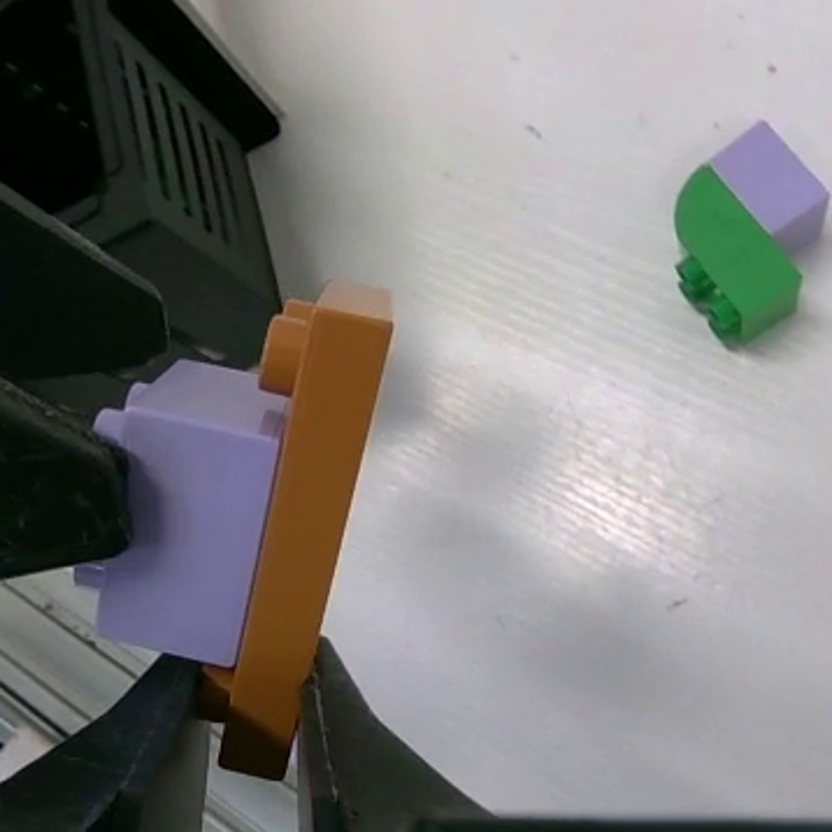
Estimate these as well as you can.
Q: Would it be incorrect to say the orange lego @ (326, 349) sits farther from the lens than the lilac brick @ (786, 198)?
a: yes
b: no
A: a
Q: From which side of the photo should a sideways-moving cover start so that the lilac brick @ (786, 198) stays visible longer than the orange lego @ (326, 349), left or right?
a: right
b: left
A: b
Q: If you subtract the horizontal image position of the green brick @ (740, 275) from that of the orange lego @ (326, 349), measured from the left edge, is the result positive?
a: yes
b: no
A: b
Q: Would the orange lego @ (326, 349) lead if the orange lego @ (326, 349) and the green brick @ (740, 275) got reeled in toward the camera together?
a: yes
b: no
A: a
